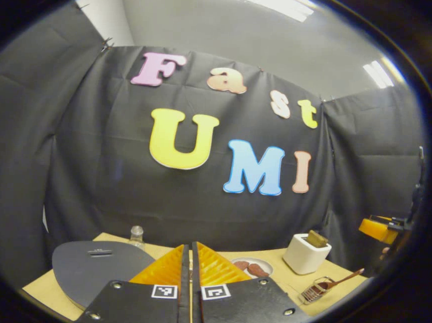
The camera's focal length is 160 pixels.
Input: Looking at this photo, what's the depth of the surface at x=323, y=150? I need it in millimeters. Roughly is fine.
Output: 1126 millimetres
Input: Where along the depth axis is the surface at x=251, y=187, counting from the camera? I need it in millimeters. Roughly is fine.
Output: 903 millimetres
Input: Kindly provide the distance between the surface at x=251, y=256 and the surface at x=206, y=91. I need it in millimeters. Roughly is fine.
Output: 1108 millimetres
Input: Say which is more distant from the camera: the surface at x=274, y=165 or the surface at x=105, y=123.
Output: the surface at x=274, y=165
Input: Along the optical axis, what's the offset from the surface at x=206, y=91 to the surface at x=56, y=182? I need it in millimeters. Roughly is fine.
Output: -411 millimetres
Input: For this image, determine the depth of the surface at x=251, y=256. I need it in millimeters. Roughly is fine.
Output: 692 millimetres
